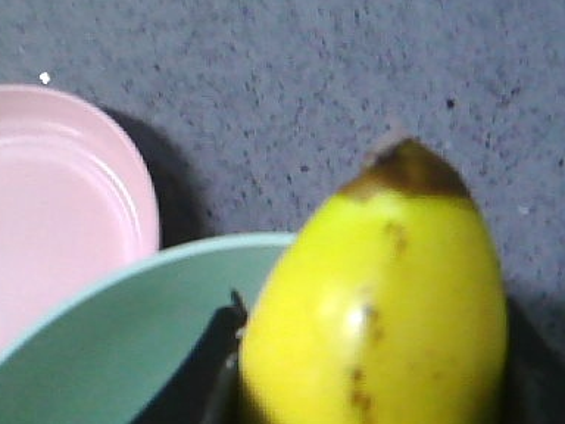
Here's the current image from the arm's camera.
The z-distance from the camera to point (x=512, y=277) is 271 mm.
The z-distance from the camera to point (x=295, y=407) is 85 mm.
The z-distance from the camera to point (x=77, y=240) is 326 mm.
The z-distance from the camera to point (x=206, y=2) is 374 mm.
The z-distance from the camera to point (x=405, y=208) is 88 mm.
